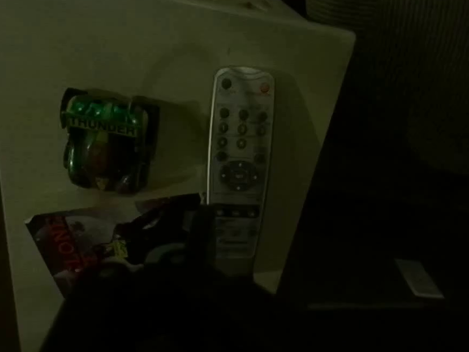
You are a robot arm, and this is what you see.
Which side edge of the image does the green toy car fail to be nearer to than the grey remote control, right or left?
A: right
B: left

A: right

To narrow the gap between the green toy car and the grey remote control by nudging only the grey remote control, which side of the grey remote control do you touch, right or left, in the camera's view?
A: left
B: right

B: right

